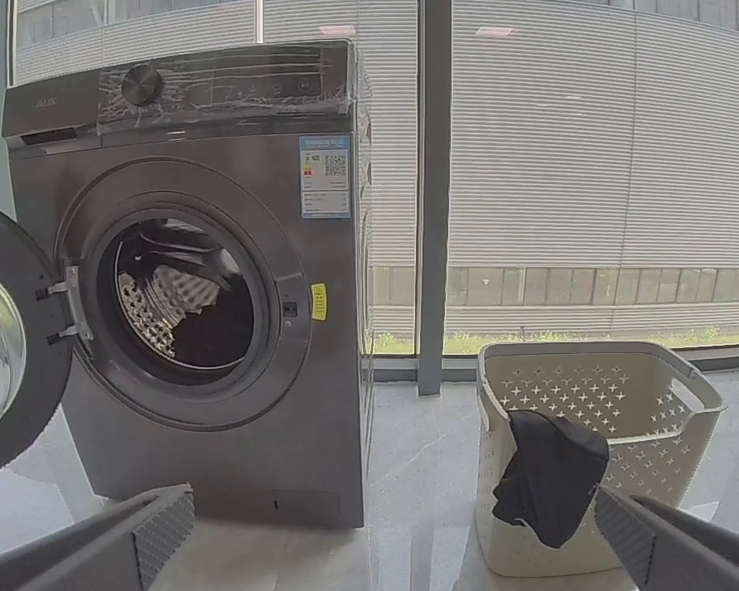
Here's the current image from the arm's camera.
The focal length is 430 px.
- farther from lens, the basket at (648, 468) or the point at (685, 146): point at (685, 146)
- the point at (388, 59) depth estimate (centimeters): 106.3
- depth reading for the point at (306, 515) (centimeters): 76.0
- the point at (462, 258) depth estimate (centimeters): 119.9
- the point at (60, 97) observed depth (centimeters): 53.2
